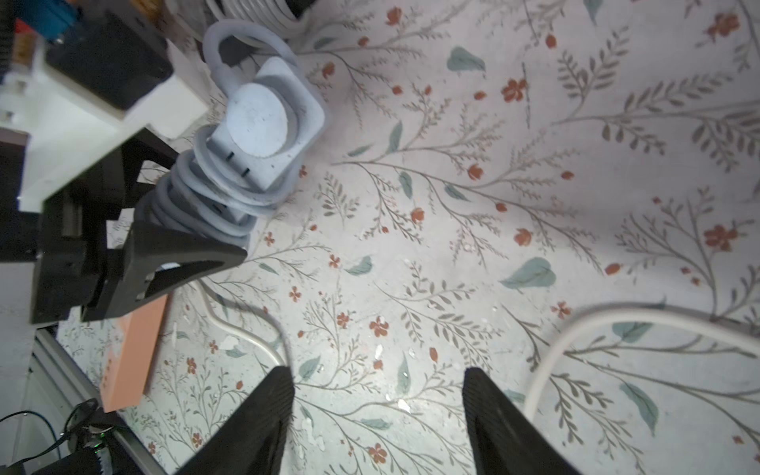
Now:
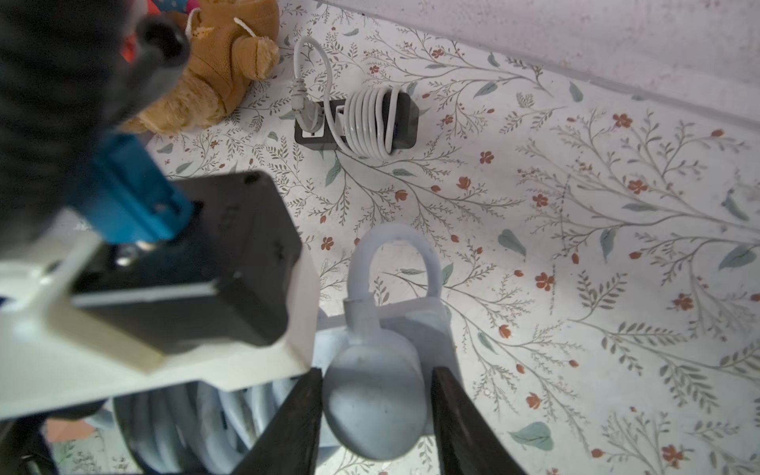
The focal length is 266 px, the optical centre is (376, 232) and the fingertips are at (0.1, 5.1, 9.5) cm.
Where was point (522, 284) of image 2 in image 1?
[486, 107]
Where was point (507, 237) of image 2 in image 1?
[458, 57]
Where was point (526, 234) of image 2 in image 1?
[480, 41]
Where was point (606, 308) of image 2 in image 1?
[603, 87]
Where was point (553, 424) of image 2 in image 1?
[551, 255]
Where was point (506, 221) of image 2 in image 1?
[453, 38]
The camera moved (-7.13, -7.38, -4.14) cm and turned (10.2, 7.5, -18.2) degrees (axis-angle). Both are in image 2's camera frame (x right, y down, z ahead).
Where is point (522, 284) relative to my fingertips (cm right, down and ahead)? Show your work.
Match in image 1: (486, 107)
Lens distortion: small, but non-square pixels can throw off triangulation
Depth by eye ≈ 26.5 cm
Right of the camera ≈ 14.5 cm
Down from the camera ≈ 4.8 cm
Offset = (right, down, depth) - fingertips = (14.5, 4.8, 26.5) - (0.1, 5.1, 9.5) = (14.4, -0.3, 17.0) cm
Between the fingers? no
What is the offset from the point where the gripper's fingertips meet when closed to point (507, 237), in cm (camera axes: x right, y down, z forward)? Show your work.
Match in image 1: (458, 57)
Lens distortion: small, but non-square pixels can throw off triangulation
Depth by eye ≈ 28.2 cm
Right of the camera = (x - centre x) × depth / focal length = (507 - 376) × 28.2 / 266 = 13.9 cm
Down from the camera = (y - centre y) × depth / focal length = (237 - 232) × 28.2 / 266 = 0.5 cm
Offset = (right, down, depth) - fingertips = (13.9, 0.5, 28.2) - (0.1, 5.1, 9.5) = (13.8, -4.6, 18.7) cm
Between the fingers? no
